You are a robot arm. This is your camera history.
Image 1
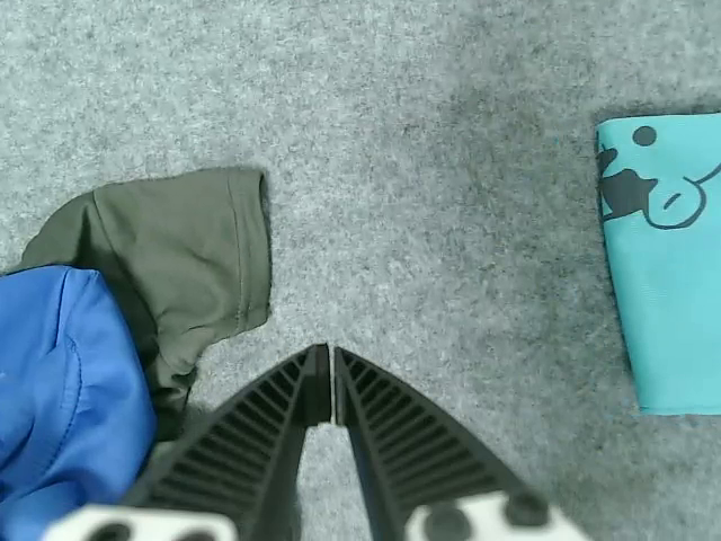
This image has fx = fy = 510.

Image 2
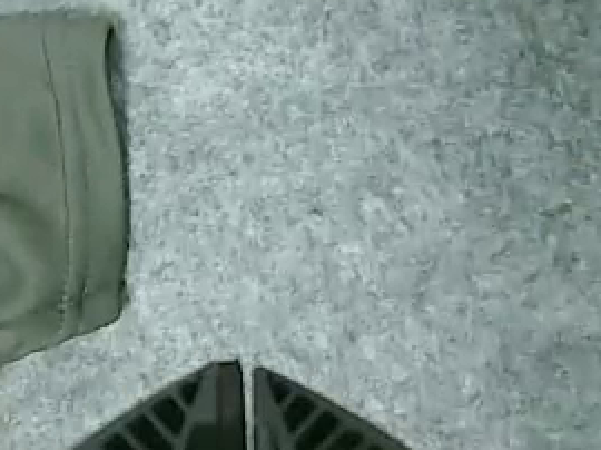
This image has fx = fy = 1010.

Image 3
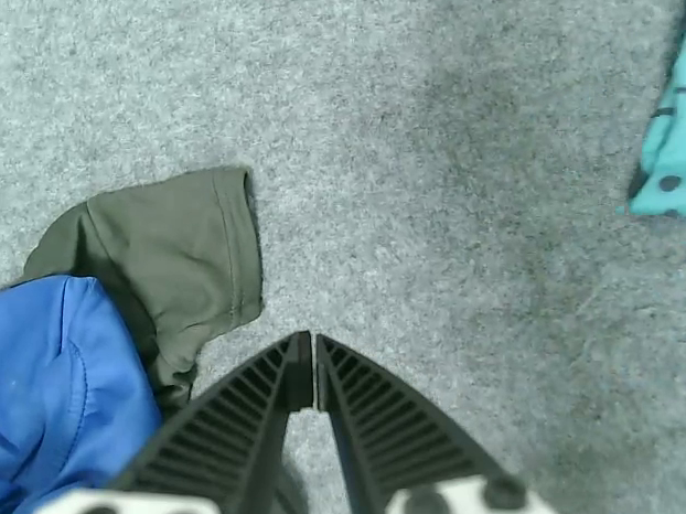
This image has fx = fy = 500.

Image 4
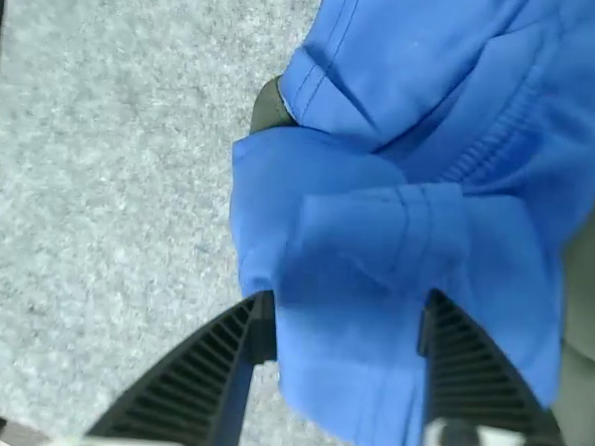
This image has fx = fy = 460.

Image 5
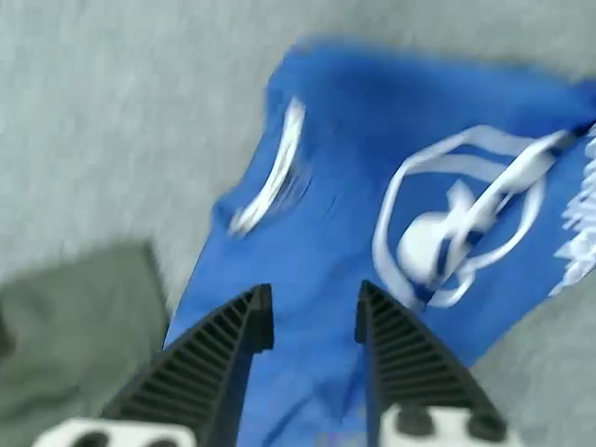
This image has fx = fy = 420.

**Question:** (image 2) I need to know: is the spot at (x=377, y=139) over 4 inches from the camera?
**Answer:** Yes

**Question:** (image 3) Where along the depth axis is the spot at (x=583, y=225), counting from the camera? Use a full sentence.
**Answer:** Measured from the camera, the spot at (x=583, y=225) is 10.0 inches away.

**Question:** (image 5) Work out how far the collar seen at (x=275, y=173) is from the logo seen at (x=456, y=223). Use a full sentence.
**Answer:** Between the collar seen at (x=275, y=173) and the logo seen at (x=456, y=223), the distance is 3.8 inches.

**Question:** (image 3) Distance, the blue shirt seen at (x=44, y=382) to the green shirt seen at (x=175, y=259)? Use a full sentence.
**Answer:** Measured point to point, the blue shirt seen at (x=44, y=382) and the green shirt seen at (x=175, y=259) are 3.5 inches apart.

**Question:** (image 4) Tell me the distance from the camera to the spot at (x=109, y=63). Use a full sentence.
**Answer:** In camera coordinates, the spot at (x=109, y=63) has a depth of 10.3 inches.

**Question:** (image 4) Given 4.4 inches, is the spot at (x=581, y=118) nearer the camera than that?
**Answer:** No

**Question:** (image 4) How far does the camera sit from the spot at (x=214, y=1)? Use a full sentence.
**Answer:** The z-distance from the camera to the spot at (x=214, y=1) is 9.6 inches.

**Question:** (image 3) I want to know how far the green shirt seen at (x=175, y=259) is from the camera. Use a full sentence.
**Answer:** The green shirt seen at (x=175, y=259) has a depth from the camera of 10.6 inches.

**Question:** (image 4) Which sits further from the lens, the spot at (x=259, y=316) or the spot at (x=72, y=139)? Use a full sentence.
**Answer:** Comparing the spot at (x=72, y=139) with the spot at (x=259, y=316), the object at greater depth is the spot at (x=72, y=139).

